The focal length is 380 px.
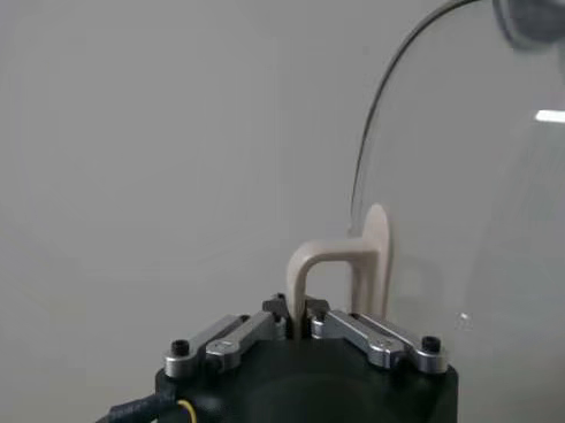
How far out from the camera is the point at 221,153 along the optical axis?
618 millimetres

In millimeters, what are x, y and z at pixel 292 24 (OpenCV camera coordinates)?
(15, -278, 563)

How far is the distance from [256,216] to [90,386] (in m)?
0.503

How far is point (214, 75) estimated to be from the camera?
0.593 meters

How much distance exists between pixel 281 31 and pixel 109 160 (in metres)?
0.358

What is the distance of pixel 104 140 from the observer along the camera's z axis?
2.105 ft

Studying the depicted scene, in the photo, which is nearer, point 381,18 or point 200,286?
point 381,18

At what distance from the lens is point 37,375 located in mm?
759

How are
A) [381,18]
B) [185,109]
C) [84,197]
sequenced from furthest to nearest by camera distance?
[84,197]
[185,109]
[381,18]

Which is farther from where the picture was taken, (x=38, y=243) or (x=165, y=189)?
(x=38, y=243)

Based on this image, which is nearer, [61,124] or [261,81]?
[261,81]

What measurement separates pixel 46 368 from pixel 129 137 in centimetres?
51.3

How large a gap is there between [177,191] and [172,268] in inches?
5.55

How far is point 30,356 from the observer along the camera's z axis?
0.752 metres

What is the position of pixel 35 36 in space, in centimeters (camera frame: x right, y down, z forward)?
(-41.5, -29.4, 62.0)

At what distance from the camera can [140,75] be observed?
610 mm

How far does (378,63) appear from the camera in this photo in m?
0.559

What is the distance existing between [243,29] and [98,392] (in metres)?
0.736

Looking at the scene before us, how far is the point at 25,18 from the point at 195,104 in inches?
12.71

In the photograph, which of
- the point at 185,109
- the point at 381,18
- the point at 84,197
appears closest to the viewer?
the point at 381,18

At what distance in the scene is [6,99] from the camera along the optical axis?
2.131ft

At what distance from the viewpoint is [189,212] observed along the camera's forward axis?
646 millimetres

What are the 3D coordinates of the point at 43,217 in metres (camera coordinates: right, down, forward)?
(-0.445, 0.012, 0.687)
